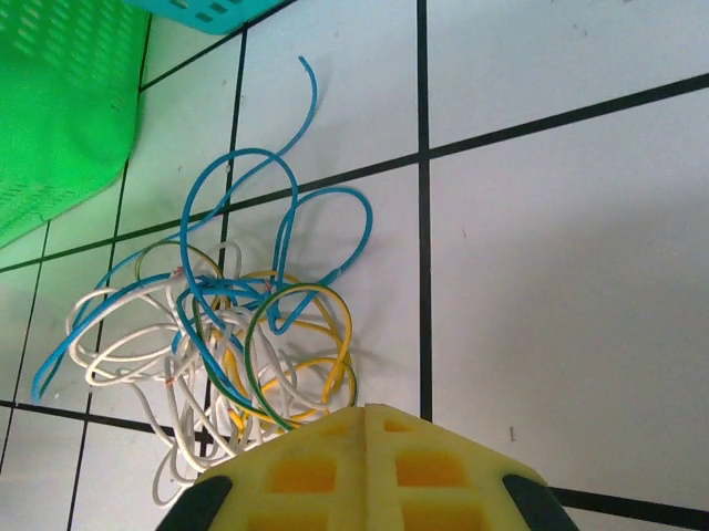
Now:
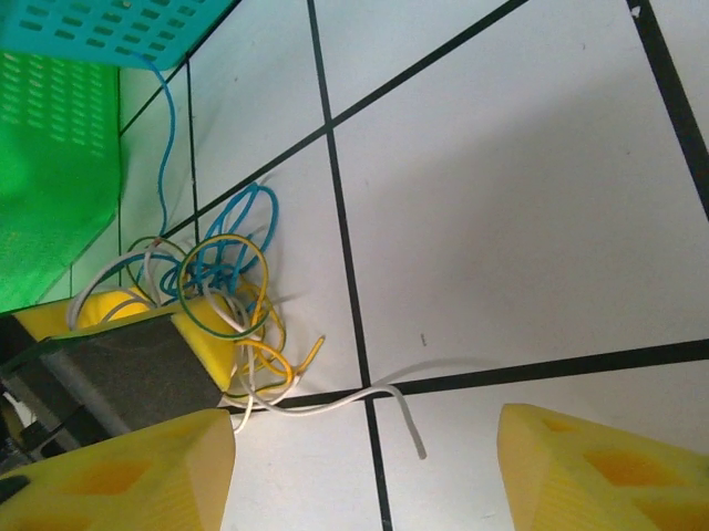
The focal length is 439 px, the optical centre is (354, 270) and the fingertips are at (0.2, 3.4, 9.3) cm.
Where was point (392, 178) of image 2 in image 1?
[499, 239]
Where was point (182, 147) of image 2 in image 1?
[221, 127]
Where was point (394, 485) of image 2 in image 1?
out of view
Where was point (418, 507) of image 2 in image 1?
out of view
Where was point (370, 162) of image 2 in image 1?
[471, 211]
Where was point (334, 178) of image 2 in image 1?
[420, 218]
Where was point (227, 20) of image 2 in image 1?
[307, 0]
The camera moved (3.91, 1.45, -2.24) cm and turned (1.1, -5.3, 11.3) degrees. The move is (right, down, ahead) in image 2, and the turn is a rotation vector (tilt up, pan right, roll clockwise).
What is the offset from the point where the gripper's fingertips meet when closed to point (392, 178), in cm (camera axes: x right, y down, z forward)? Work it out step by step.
In image 1: (499, 239)
Lens distortion: small
Without the rotation = (499, 239) rotated by (-1.1, 5.3, -11.3) degrees = (537, 214)
Parallax in x = 537 − 392 = 145 px
Pixels from centre = 537 − 354 = 183 px
Depth = (focal length × move right − pixels from centre × move ahead) / parallax = (439 × 3.91 − 183 × (-2.24)) / 145 = (1716.49 − (-409.92)) / 145 = 2126.41 / 145 = 14.7 cm
Right of the camera = (x − centre x) × depth / focal length = (392 − 354) × 14.7 / 439 = 1.3 cm
Down from the camera = (y − centre y) × depth / focal length = (178 − 270) × 14.7 / 439 = -3.1 cm
From the fingertips = (right, down, depth) − fingertips = (1.3, -3.1, 14.7) − (0.2, 3.4, 9.3) = (1.1, -6.5, 5.4) cm
Between the fingers? no
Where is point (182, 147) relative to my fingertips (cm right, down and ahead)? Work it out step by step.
In image 1: (221, 127)
Lens distortion: small
Without the rotation = (221, 127) rotated by (-1.1, 5.3, -11.3) degrees = (241, 164)
Parallax in x = 241 − 182 = 59 px
Pixels from centre = 241 − 354 = -113 px
Depth = (focal length × move right − pixels from centre × move ahead) / parallax = (439 × 3.91 − (-113) × (-2.24)) / 59 = (1716.49 − 253.12) / 59 = 1463.37 / 59 = 24.8 cm
Right of the camera = (x − centre x) × depth / focal length = (182 − 354) × 24.8 / 439 = -9.7 cm
Down from the camera = (y − centre y) × depth / focal length = (147 − 270) × 24.8 / 439 = -6.9 cm
From the fingertips = (right, down, depth) − fingertips = (-9.7, -6.9, 24.8) − (0.2, 3.4, 9.3) = (-9.9, -10.3, 15.5) cm
Between the fingers? no
